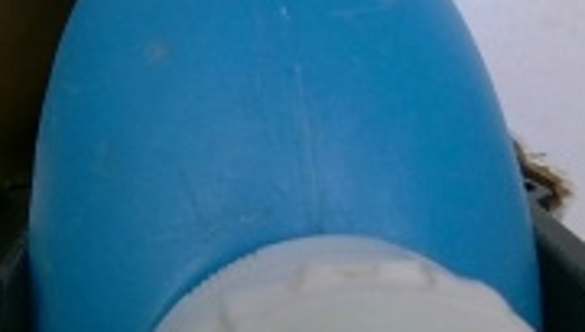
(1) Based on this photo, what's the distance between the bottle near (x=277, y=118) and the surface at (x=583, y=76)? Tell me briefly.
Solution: I get 289 mm.
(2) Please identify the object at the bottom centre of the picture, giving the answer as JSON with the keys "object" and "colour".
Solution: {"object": "ridged plastic cap", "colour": "white"}
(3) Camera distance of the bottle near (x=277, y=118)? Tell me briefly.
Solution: The bottle near (x=277, y=118) sits about 82 mm away.
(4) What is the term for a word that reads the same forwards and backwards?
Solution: A palindrome
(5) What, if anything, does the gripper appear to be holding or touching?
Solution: It cannot be determined with certainty from this photo whether the gripper is holding or touching anything.
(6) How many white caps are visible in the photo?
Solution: There is one white cap visible in the photo.
